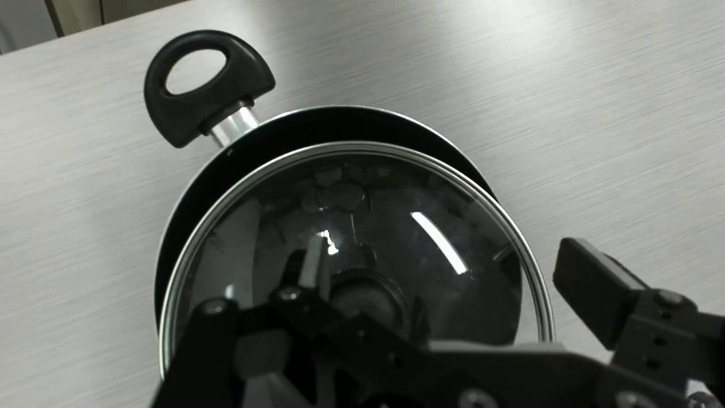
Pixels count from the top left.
Does the surface at (623, 234) lie beyond 0.9 meters of the camera?
1: No
2: Yes
-> 1: No
How far is the surface at (643, 153) from me, looking through this camera?
1: 0.416 meters
2: 1.265 meters
3: 0.725 meters
-> 1: 0.416 meters
Report the depth value at the surface at (2, 225).
1: 1.274 meters
2: 0.345 meters
3: 2.447 meters
4: 0.663 meters
-> 2: 0.345 meters
